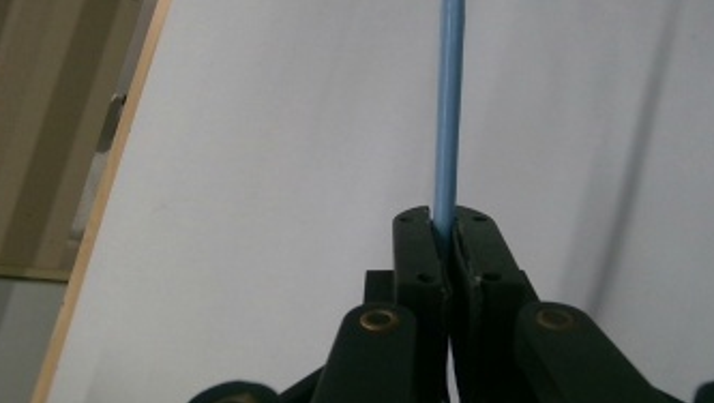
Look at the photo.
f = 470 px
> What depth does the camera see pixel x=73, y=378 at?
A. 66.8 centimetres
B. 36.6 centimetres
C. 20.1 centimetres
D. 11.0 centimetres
B
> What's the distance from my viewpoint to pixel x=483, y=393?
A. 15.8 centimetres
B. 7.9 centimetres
B
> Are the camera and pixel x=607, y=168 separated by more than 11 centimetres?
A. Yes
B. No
A
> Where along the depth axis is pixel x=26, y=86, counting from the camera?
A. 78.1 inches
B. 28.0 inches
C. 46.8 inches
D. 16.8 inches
C
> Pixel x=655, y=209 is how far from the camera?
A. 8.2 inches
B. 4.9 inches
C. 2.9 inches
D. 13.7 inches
B
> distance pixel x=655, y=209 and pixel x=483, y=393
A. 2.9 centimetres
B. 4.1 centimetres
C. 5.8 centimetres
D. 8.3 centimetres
D
